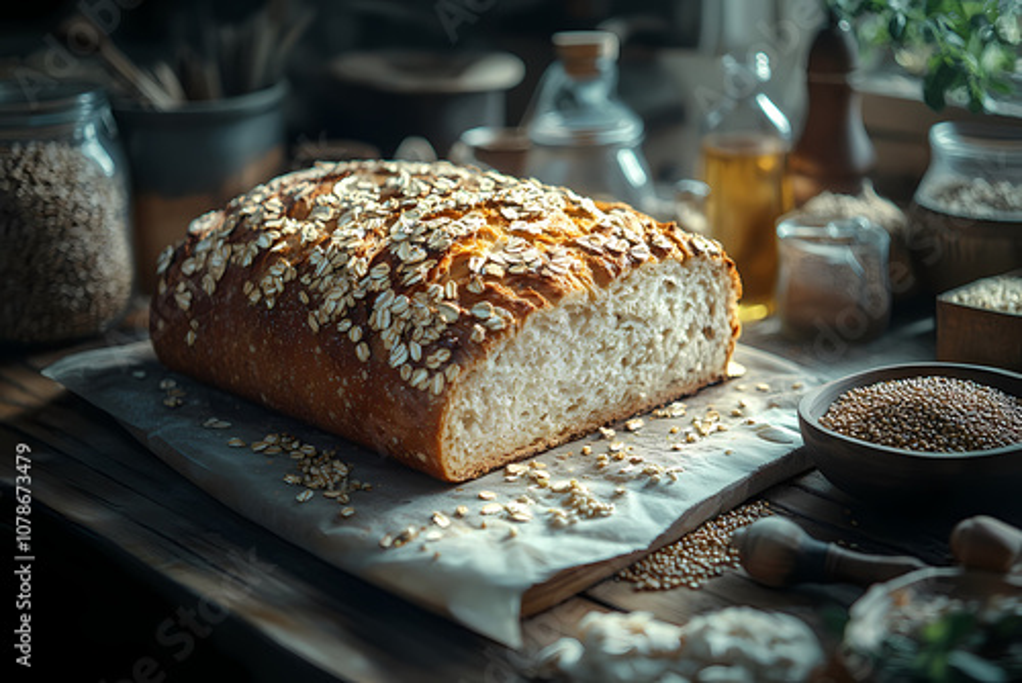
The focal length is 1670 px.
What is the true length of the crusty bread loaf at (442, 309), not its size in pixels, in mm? I make the crusty bread loaf at (442, 309) about 295 millimeters.
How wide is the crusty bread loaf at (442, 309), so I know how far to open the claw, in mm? Roughly 158 millimeters.
